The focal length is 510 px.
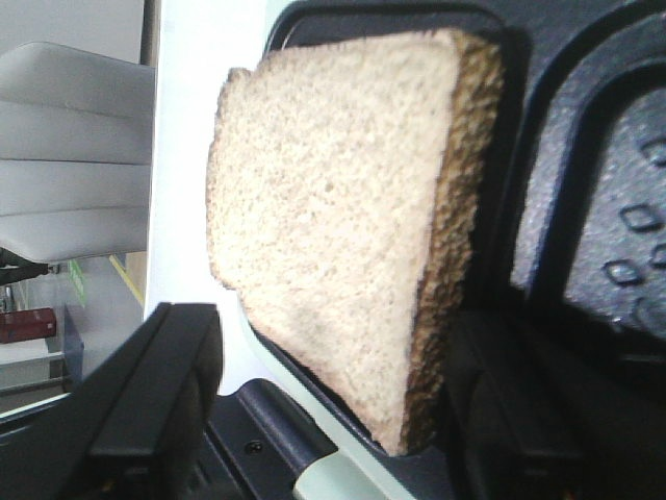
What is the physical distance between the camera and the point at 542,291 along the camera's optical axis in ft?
0.380

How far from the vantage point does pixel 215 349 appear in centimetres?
10.6

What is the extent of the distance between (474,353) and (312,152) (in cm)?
8.7

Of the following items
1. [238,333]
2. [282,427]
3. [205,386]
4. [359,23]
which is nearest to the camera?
[205,386]

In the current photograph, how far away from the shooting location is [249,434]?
0.615ft

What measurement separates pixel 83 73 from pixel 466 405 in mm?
1277

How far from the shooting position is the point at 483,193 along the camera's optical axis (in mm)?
124

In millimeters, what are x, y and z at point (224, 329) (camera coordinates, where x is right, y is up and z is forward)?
(-81, -76, 378)

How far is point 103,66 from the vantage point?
1.175m

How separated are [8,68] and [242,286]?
1198 millimetres

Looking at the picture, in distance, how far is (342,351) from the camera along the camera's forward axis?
0.151 meters

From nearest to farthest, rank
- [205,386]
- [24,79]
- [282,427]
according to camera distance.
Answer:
[205,386], [282,427], [24,79]

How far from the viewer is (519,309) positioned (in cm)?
12.0

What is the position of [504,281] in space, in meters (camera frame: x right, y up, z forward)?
(0.041, -0.013, 0.122)

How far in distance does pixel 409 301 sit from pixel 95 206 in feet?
4.204

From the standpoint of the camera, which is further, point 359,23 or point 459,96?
point 359,23

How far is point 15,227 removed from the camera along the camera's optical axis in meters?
1.160

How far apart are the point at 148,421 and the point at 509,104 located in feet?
0.319

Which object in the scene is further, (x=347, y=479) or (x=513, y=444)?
(x=347, y=479)

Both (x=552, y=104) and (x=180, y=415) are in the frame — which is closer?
(x=180, y=415)

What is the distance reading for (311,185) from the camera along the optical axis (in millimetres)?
162

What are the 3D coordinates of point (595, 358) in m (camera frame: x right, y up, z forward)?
(0.055, -0.028, 0.108)
